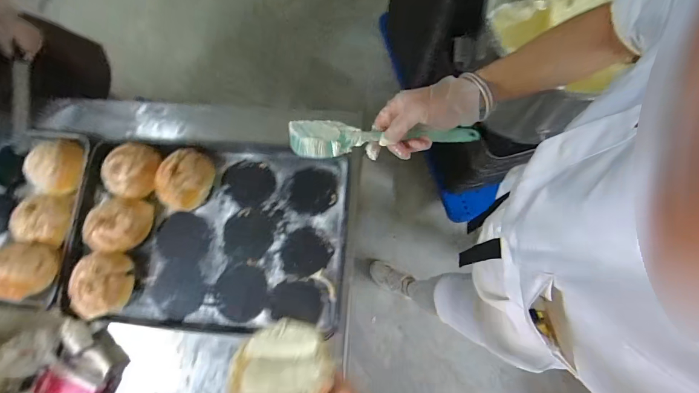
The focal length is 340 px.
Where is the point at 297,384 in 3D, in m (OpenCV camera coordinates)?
(-0.062, 0.226, 0.413)

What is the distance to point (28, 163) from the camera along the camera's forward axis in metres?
0.748

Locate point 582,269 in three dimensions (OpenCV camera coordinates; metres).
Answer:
(0.192, 0.061, 0.284)

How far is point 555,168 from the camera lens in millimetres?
353

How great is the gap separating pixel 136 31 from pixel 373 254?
1611 millimetres

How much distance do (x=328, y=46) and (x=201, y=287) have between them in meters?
1.444

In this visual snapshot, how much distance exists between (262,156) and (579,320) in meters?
0.656

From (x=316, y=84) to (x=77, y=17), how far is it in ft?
3.757

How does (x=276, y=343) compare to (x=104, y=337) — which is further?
(x=104, y=337)

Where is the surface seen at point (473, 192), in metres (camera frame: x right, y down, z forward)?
(0.463, -0.015, 1.282)

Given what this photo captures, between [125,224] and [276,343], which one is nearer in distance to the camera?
[276,343]

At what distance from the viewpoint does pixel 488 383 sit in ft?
4.156

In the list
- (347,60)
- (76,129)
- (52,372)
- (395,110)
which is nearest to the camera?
(395,110)

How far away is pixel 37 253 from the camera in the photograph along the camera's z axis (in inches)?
27.25

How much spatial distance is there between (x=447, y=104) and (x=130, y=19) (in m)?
1.911

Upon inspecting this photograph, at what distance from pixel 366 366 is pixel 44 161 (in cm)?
117.1

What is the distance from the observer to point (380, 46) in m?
1.762

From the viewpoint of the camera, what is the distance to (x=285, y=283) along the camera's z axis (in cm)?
72.4

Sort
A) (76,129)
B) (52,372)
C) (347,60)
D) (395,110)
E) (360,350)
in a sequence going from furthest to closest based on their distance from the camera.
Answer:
(347,60) > (360,350) > (76,129) > (52,372) > (395,110)

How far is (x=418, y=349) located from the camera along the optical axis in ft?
4.367

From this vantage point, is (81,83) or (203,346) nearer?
(203,346)

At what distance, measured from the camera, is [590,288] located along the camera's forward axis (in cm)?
27.4

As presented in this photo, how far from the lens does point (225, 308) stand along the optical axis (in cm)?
71.1
